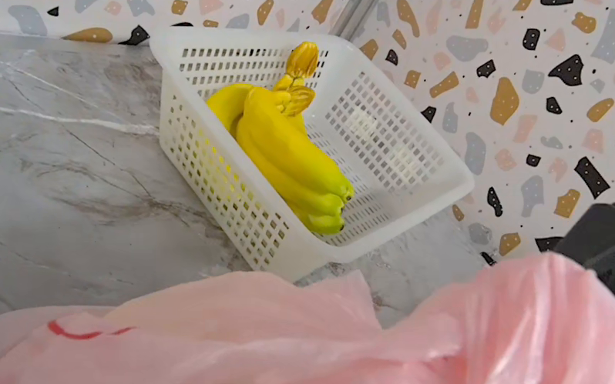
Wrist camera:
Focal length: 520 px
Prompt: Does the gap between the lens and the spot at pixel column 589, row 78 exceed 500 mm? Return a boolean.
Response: true

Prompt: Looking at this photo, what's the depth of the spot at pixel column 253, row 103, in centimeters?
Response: 51.1

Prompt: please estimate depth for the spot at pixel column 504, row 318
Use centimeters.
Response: 9.9

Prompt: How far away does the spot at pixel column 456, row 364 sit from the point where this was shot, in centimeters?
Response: 9.8

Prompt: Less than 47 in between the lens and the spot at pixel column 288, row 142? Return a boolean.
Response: true

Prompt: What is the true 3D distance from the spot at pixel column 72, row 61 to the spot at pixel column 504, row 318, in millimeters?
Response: 549

